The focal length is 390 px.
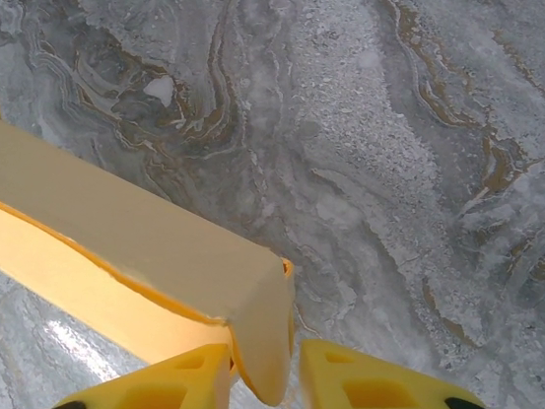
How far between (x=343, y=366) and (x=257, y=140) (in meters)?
0.166

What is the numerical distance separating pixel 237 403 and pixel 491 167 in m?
0.179

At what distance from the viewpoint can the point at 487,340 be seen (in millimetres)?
184

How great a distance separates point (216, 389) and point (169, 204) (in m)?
0.058

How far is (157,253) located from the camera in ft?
0.329

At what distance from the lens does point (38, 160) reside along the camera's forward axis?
11.5 centimetres

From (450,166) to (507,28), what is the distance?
8.9 cm

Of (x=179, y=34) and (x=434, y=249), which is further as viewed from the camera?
(x=179, y=34)

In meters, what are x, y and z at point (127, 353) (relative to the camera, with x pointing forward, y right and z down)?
(0.205, -0.079, 0.081)

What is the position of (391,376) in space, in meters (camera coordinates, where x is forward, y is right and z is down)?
(0.071, 0.022, 0.032)

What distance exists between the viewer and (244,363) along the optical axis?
3.87 inches

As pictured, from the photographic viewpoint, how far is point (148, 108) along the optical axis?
23.9 centimetres

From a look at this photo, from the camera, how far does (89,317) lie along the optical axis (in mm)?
108

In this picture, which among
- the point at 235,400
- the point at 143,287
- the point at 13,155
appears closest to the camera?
the point at 143,287

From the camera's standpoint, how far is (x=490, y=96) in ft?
0.698

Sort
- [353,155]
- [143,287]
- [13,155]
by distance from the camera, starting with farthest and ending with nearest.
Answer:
[353,155]
[13,155]
[143,287]

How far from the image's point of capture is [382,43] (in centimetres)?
22.9

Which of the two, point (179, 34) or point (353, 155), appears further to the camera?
point (179, 34)

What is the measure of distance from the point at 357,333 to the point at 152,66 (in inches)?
7.96

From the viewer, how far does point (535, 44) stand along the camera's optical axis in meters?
0.216

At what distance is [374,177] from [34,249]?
0.164 meters

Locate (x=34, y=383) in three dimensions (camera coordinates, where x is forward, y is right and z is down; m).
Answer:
(0.207, -0.133, 0.100)

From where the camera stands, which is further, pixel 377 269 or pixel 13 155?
pixel 377 269
